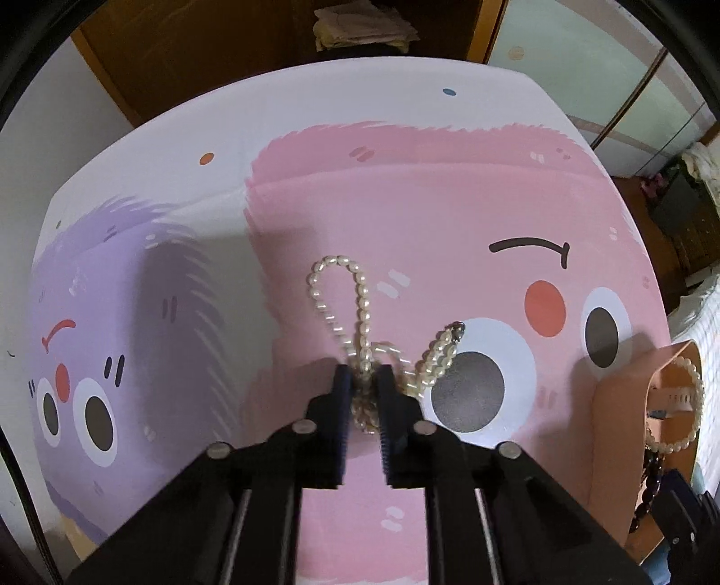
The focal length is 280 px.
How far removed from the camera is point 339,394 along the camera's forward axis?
0.096 m

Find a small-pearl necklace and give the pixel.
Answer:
(355, 311)

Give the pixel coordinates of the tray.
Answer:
(621, 432)

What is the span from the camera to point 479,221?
136 mm

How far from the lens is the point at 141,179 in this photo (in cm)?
14.9

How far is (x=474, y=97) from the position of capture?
0.167 m

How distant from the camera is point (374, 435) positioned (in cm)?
11.3

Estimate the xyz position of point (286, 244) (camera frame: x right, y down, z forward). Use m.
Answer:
(-0.036, -0.030, 0.133)

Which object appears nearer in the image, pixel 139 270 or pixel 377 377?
pixel 377 377

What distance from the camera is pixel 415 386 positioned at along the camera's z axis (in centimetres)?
11.6

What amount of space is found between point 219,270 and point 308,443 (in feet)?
0.332

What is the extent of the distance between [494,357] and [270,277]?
0.115 m

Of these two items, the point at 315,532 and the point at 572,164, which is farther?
the point at 572,164

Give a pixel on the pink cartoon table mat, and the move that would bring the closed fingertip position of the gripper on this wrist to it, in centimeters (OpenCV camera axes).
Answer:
(450, 189), offset (5.2, -10.0, 1.0)

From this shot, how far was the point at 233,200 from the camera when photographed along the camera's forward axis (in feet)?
0.459

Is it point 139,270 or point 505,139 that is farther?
point 505,139

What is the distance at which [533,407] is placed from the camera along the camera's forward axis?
0.369 feet

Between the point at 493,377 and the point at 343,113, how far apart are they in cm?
18.6

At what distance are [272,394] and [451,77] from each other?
0.913 ft

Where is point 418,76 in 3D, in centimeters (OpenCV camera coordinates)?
(5.1, -19.5, 17.2)
